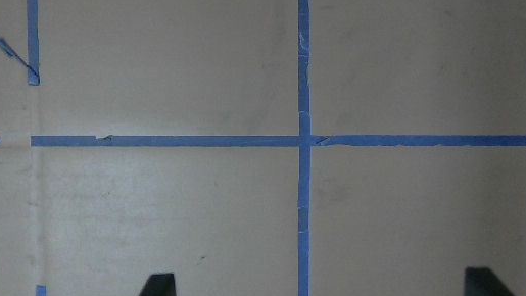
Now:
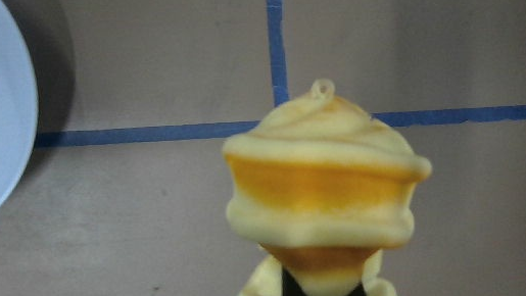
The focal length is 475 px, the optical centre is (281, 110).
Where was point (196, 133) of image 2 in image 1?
[242, 141]
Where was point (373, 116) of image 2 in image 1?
[370, 137]
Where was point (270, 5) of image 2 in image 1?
[300, 55]
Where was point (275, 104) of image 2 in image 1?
[300, 125]
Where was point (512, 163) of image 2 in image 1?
[472, 178]
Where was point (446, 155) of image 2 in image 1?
[423, 169]
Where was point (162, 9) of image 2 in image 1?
[226, 53]
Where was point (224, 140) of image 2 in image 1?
[262, 148]
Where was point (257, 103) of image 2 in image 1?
[287, 122]
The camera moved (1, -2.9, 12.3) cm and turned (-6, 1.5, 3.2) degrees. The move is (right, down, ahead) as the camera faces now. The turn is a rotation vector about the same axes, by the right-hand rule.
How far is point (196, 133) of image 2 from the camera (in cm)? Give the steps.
In image 1: (242, 141)
Lens distortion: small
Corrected for the turn = (242, 141) rotated by (6, -1.5, -3.2) degrees = (230, 94)
Parallax in y = 94 - 133 = -39 px
Pixels from centre = 94 - 110 = -16 px
Depth = (focal length × move down - pixels from centre × move ahead) / parallax = (475 × (-2.9) - (-16) × 12.3) / (-39) = (-1377.5 - (-196.8)) / (-39) = -1180.7 / (-39) = 30.3 cm
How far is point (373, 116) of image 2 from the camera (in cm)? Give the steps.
In image 1: (370, 137)
Lens distortion: small
Corrected for the turn = (370, 137) rotated by (6, -1.5, -3.2) degrees = (357, 83)
Parallax in y = 83 - 116 = -33 px
Pixels from centre = 83 - 110 = -27 px
Depth = (focal length × move down - pixels from centre × move ahead) / parallax = (475 × (-2.9) - (-27) × 12.3) / (-33) = (-1377.5 - (-332.1)) / (-33) = -1045.4 / (-33) = 31.7 cm
